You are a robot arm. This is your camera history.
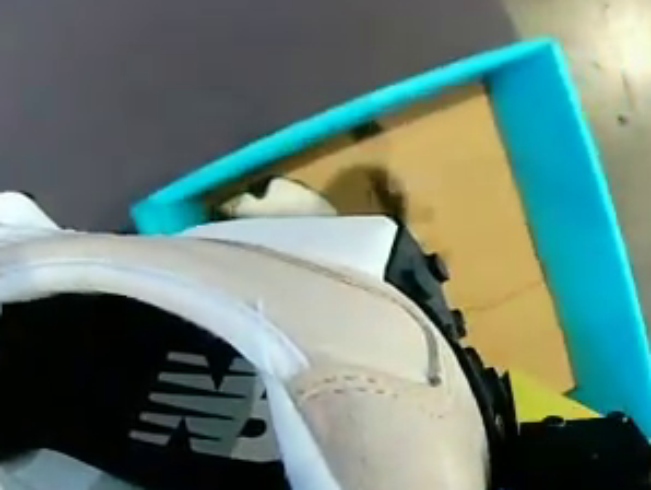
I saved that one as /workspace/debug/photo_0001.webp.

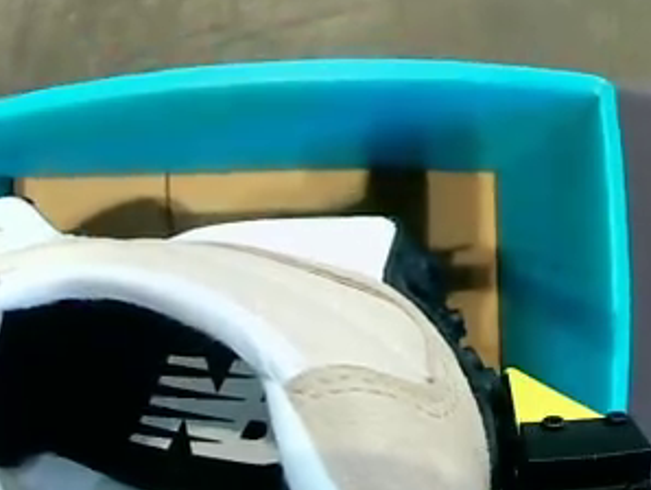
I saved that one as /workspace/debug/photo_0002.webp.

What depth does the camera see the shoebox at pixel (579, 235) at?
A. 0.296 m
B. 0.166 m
B
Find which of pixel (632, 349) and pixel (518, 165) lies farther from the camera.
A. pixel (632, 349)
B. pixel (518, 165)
A
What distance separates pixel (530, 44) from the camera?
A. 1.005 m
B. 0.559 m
A
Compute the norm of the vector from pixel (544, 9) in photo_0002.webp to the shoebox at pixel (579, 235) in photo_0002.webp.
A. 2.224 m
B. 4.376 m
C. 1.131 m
C
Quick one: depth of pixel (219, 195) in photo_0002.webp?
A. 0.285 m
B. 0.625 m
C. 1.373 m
A
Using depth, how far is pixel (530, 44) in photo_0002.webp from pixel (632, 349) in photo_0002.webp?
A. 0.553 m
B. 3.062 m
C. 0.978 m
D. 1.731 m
C
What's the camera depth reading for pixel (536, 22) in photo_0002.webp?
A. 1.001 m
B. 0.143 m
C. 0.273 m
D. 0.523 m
A
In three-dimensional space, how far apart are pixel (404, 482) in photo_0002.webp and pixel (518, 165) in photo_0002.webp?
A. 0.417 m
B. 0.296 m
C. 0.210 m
C
